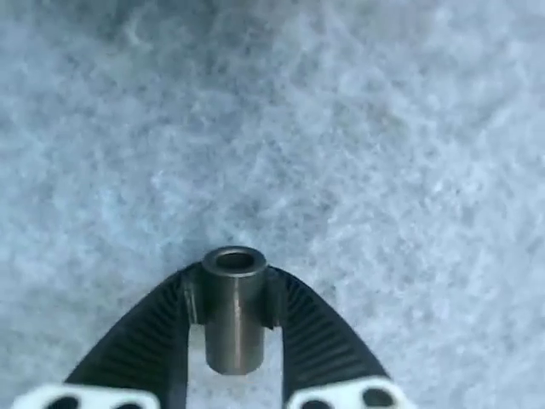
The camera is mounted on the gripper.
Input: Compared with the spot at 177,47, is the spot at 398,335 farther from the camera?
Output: Yes.
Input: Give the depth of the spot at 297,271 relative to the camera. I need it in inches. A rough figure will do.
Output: About 5 inches.
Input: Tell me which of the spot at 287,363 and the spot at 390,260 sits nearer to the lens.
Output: The spot at 287,363.
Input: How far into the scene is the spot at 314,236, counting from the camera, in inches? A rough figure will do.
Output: About 5 inches.
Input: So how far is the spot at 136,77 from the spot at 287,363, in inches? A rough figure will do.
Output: About 3 inches.
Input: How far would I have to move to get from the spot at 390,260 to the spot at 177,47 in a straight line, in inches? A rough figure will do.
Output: About 3 inches.
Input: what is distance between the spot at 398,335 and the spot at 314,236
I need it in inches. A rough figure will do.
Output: About 2 inches.
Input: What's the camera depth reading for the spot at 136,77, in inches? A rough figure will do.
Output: About 4 inches.
